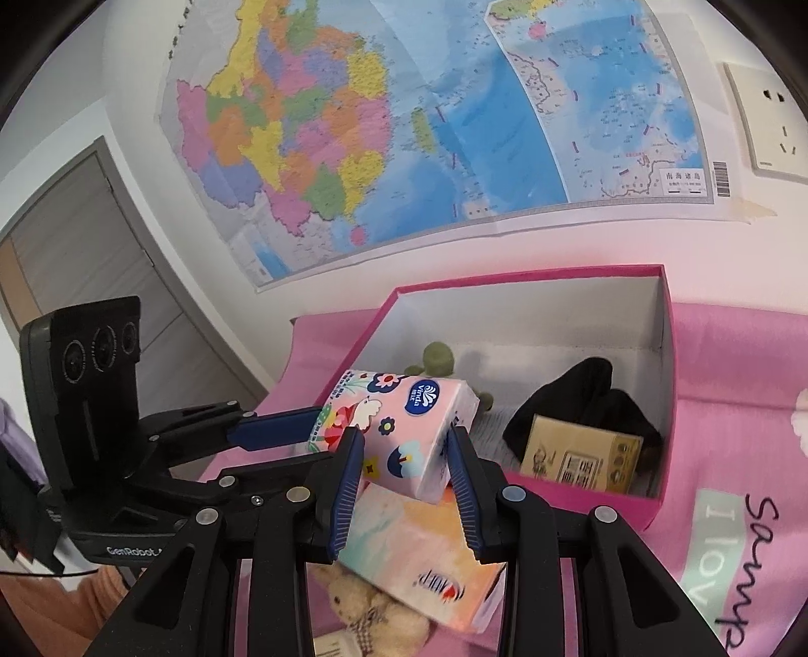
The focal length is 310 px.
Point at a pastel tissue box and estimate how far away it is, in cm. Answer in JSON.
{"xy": [405, 416], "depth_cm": 12.5}
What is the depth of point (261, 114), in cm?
30.1
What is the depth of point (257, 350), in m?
1.28
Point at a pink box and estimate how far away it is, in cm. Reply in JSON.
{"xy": [514, 331], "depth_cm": 30.8}
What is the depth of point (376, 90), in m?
0.22
